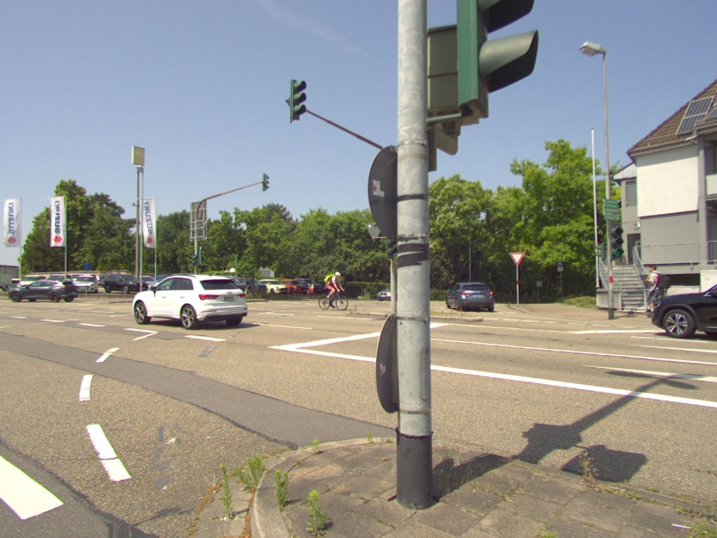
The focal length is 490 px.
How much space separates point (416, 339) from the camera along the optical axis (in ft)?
38.8

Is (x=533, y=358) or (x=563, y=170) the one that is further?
(x=563, y=170)

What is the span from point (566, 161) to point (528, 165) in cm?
348

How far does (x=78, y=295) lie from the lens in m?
32.3

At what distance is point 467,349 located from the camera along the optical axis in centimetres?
1023

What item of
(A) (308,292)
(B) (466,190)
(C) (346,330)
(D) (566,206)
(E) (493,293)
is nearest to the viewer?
(C) (346,330)

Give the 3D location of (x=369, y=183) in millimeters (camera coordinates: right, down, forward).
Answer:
(59, -483, 2837)

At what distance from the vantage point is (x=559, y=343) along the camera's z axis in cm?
1108

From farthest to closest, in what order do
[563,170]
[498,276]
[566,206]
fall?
[498,276] → [566,206] → [563,170]

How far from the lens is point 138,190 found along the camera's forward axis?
45958 millimetres

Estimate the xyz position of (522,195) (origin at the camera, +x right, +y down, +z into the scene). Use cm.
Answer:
(1257, -547, 3841)

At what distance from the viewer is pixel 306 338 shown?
465 inches

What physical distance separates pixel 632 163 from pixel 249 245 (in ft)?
88.5

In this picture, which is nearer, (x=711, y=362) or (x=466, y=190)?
(x=711, y=362)

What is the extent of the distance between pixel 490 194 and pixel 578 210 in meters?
36.7

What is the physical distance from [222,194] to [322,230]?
64.1 ft

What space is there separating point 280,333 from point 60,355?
5469mm

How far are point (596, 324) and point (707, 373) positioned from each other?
8947 mm

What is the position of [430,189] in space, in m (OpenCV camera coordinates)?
(0.42, -0.46, 2.90)

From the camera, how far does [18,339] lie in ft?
39.1

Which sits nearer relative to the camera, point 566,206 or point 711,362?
point 711,362

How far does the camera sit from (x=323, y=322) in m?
16.2

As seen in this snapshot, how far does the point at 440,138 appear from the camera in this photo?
3004 mm
